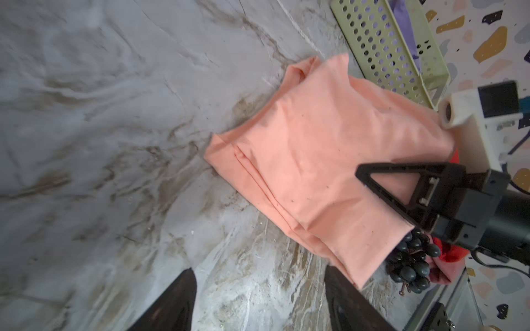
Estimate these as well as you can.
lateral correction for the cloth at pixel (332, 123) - 89 millimeters to the right.
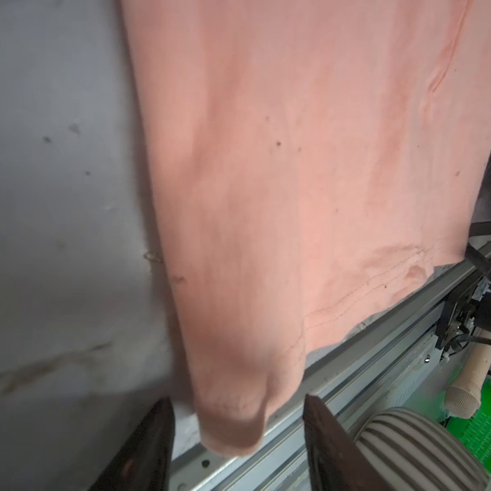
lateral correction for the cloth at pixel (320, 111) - 28 millimeters to the right.
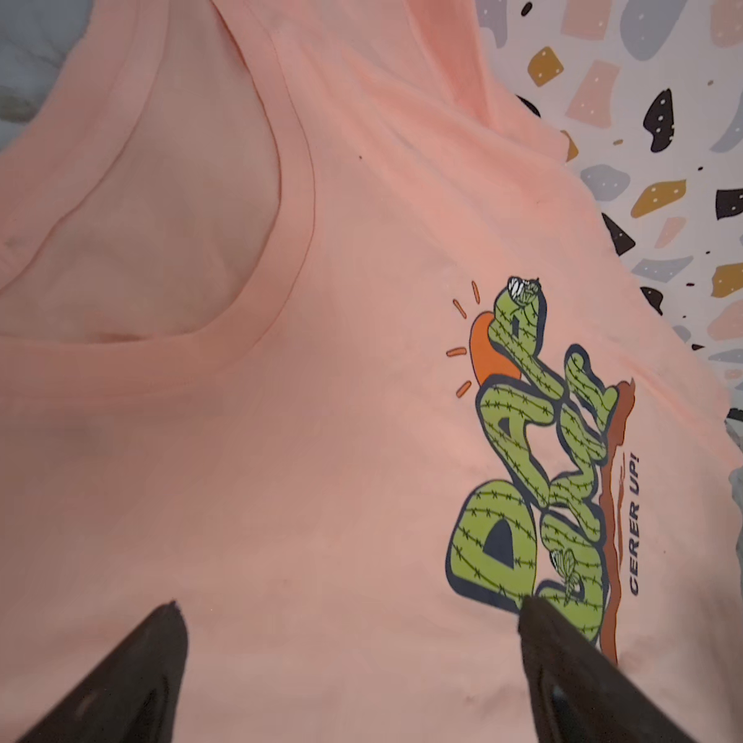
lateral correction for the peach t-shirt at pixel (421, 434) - 37 millimeters to the right.
